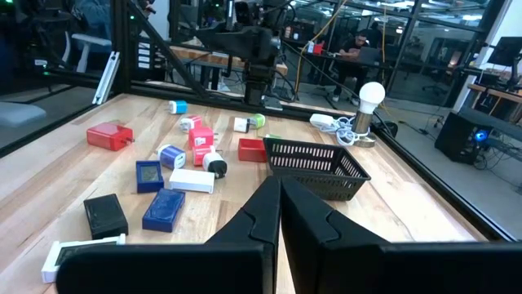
From the wrist camera view, is the white box at (189, 180) on the gripper's left side? Answer: yes
What distance along the pointing axis separates the jaws from the white box at (189, 180)? Answer: Still 9.6 inches.
How does the arm need to move the fingertips, in the gripper frame, to reach the blue block at (158, 220)? Answer: The fingertips need to go 5.0 inches left, 5.0 inches down and 6.1 inches forward.
